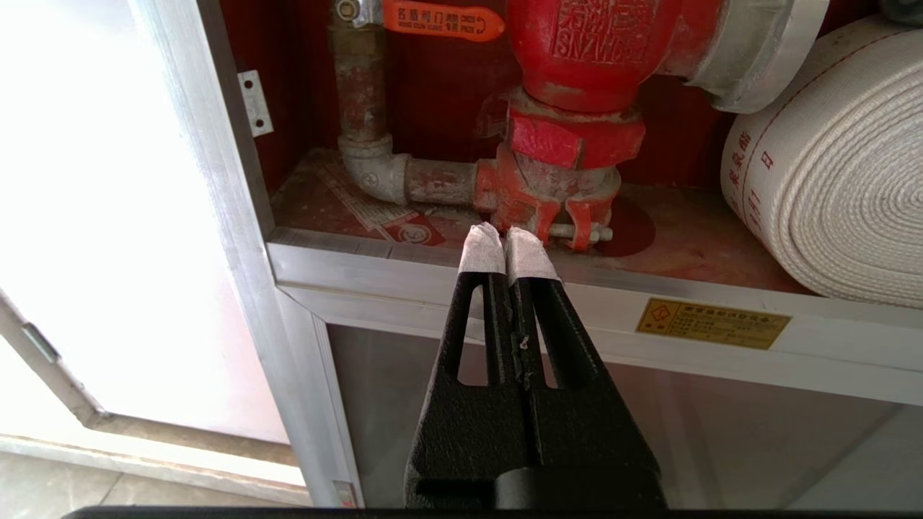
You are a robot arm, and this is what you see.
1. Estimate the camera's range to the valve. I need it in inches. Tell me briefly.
The valve sits about 10.3 in away.
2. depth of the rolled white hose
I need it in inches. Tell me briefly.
Depth: 11.1 in.
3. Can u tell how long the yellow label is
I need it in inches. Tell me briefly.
I'd guess 3.6 in.
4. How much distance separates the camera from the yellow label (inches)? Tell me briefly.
Maybe 12.6 in.
